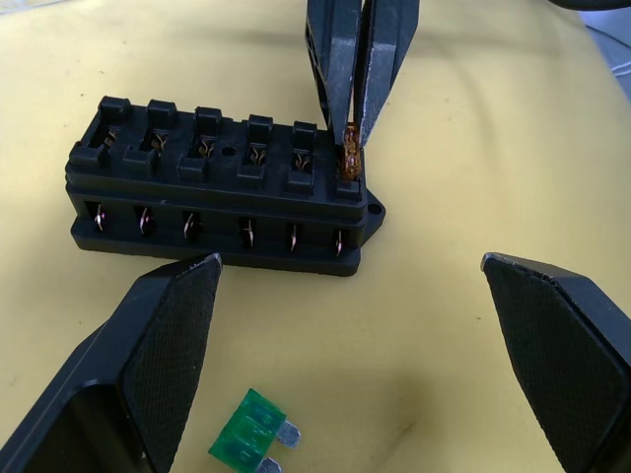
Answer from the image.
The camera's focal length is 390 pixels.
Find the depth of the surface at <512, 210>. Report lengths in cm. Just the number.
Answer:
16.4
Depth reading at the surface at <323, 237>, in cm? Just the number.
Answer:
13.2
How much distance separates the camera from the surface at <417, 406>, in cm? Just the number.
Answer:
11.6
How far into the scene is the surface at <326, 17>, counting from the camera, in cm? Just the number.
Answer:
12.2
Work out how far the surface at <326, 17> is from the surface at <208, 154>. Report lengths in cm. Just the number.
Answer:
5.8
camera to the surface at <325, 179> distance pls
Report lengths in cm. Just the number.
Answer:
12.8
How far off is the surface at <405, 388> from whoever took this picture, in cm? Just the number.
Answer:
11.9
